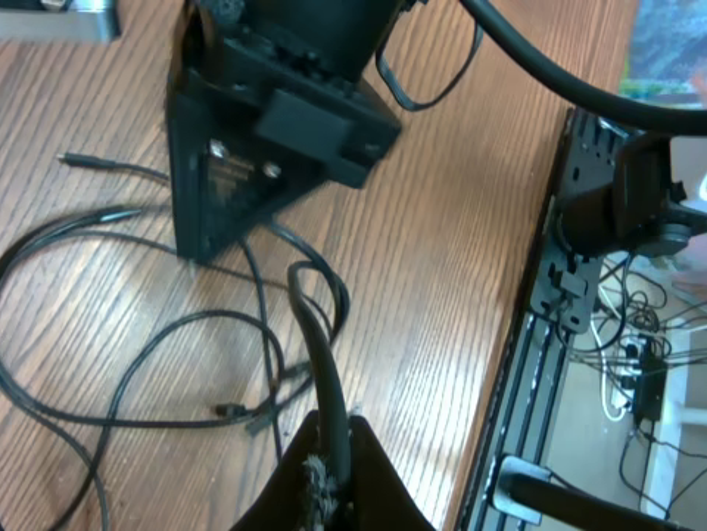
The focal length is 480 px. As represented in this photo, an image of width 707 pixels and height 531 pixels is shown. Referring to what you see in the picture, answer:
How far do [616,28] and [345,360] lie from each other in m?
0.544

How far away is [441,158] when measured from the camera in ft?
1.571

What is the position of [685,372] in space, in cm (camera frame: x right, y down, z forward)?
(111.5, 35.9, 161.7)

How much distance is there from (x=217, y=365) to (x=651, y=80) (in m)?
1.033

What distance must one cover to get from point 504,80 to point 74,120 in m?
0.425

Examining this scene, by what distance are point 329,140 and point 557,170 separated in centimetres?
43.3

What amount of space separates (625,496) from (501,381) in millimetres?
1395

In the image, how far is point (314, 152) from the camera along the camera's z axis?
0.152 m

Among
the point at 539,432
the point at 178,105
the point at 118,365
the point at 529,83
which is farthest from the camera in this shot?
the point at 529,83

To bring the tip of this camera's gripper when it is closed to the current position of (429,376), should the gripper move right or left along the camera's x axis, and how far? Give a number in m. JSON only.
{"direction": "right", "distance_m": 0.071}

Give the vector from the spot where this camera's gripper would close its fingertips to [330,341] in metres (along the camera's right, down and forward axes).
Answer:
(-0.017, 0.030, 0.311)

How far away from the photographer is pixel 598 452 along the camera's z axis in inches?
58.21

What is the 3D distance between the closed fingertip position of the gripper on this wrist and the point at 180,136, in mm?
112

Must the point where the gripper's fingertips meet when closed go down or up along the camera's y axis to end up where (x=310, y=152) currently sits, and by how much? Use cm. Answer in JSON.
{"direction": "up", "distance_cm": 7.0}

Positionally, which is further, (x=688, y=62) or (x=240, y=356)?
(x=688, y=62)

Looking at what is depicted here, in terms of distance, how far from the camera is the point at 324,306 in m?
0.411

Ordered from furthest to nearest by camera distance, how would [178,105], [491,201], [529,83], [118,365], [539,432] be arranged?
[529,83] > [491,201] > [539,432] > [118,365] > [178,105]

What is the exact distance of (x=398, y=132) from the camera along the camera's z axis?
0.494 ft

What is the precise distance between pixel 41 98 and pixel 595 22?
61.3 cm

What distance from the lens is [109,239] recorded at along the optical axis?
364 mm

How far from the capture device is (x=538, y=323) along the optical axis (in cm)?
45.6

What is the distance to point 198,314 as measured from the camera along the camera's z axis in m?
0.375

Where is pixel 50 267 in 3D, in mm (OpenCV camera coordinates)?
(-224, 2, 347)

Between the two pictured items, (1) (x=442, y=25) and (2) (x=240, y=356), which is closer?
(2) (x=240, y=356)

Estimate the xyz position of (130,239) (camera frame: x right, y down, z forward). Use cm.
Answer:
(-17.4, -2.0, 36.8)

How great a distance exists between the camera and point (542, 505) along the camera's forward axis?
14.93 inches

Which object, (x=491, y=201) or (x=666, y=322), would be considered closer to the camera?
(x=491, y=201)
